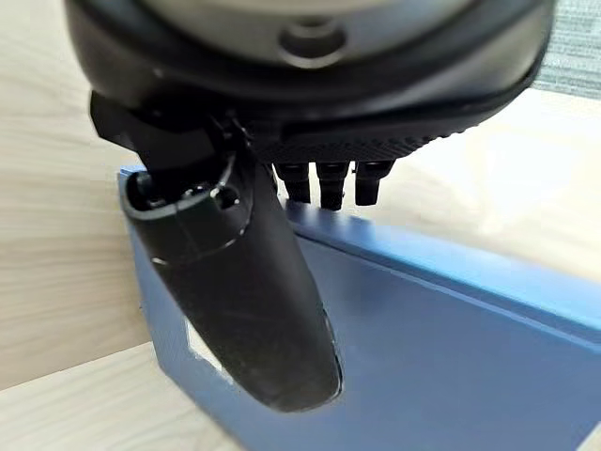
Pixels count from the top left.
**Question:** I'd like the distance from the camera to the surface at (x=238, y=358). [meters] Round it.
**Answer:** 0.07 m.

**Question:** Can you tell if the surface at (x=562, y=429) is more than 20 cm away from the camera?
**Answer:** No.

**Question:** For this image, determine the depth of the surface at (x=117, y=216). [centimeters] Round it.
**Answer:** 22 cm.

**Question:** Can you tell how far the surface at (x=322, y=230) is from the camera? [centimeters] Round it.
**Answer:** 10 cm.

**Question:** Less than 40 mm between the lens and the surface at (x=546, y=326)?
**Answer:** No.

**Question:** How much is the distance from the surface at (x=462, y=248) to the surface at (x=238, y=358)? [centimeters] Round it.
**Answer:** 8 cm.

